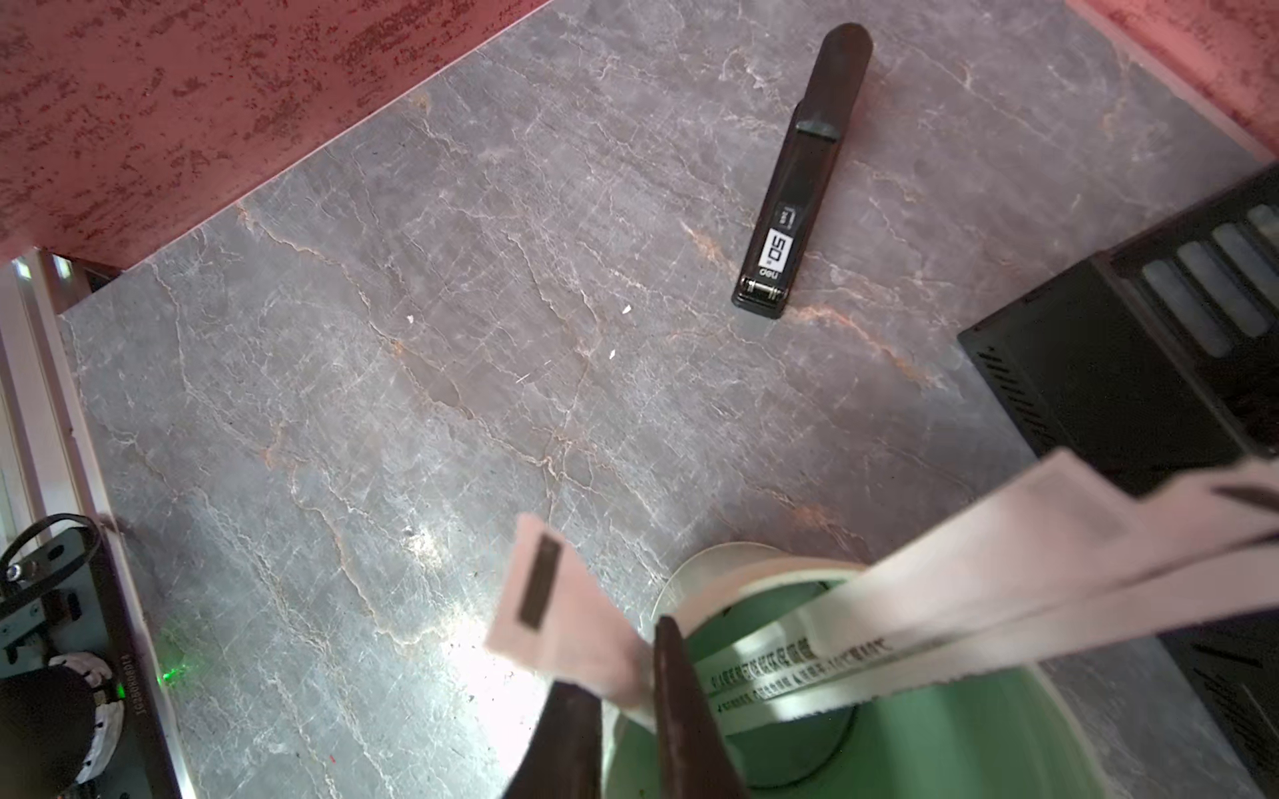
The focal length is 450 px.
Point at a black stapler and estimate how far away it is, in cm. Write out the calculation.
Location: (804, 174)
Opposite edges: (776, 159), (831, 177)
Apparent size = √((831 - 776)² + (177 - 159)²) = 58 px
True size ≈ 3.1 cm
Depth = focal length · true size / apparent size = 450 · 3.1 / 58 = 24.1 cm
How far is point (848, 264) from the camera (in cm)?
27.9
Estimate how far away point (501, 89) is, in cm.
33.2
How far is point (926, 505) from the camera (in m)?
0.245
